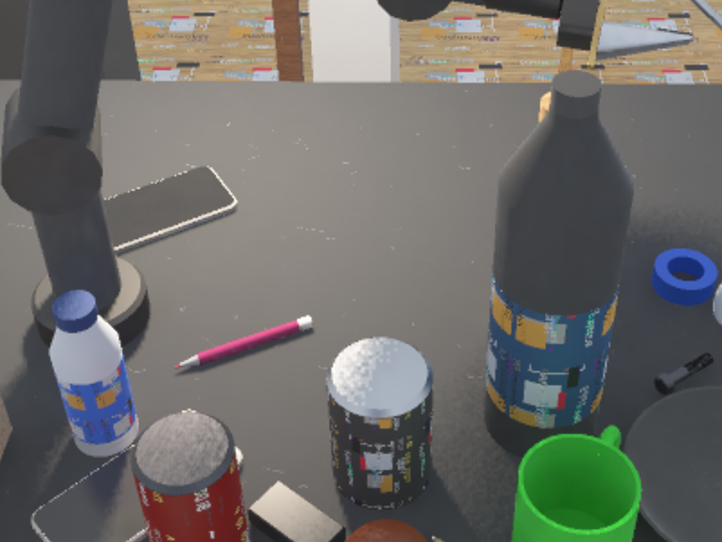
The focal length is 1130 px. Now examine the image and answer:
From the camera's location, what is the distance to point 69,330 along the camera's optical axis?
0.798 metres

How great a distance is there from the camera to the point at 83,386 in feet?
2.697

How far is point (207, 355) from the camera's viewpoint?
3.079 feet

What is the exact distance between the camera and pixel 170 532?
733 mm

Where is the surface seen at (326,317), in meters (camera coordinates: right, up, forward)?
(-0.030, -0.040, 0.980)

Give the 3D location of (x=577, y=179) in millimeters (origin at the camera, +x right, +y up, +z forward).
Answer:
(134, 57, 695)

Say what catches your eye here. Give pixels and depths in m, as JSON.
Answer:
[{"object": "phone", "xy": [166, 207], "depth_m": 1.083}, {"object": "pen", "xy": [247, 343], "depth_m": 0.948}]

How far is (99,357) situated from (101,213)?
0.138 metres

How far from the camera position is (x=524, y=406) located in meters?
0.825

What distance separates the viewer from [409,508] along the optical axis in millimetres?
834

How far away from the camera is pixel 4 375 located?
94.1 centimetres

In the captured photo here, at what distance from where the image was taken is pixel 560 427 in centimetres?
83.5
